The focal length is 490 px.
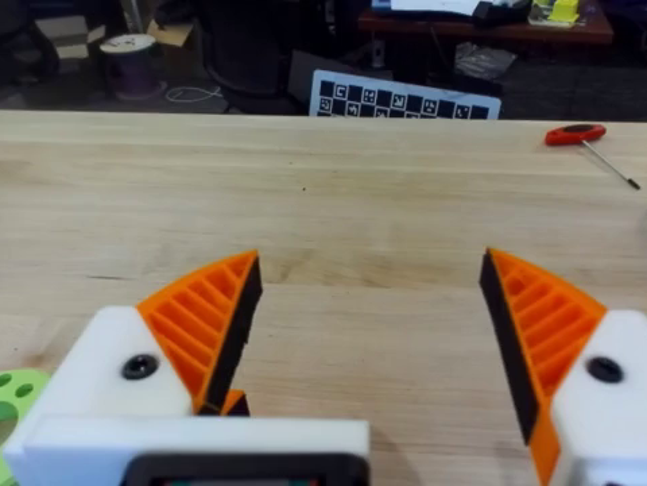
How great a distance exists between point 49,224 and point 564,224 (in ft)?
1.621

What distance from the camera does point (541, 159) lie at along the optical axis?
544 mm

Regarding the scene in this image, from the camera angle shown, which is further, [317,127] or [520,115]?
[520,115]

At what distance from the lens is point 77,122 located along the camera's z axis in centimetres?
67.4

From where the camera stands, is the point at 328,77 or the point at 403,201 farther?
the point at 328,77

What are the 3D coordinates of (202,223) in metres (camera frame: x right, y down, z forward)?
(-0.116, -0.019, 0.485)

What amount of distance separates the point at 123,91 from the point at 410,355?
3087mm

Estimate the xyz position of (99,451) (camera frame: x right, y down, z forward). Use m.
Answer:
(-0.054, 0.050, 0.124)

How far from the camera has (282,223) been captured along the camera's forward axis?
47.8 centimetres

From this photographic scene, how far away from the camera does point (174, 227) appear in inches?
18.96

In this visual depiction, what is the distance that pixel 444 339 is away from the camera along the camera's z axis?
1.177 ft

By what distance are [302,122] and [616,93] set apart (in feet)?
8.979

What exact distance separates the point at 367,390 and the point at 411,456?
5.3cm

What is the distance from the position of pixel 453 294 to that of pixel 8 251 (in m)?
0.396

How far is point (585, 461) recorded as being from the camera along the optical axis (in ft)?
0.380

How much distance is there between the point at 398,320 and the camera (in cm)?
37.5

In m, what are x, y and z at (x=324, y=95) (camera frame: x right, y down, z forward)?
(0.003, -0.496, 1.651)

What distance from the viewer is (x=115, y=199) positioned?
1.720ft

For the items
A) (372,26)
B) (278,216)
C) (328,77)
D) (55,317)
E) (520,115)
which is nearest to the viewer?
(55,317)

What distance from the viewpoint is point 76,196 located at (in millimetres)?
532

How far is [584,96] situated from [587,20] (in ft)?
5.305

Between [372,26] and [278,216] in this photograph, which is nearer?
[278,216]

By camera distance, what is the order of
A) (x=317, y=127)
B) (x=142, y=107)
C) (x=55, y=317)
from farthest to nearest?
(x=142, y=107) → (x=317, y=127) → (x=55, y=317)
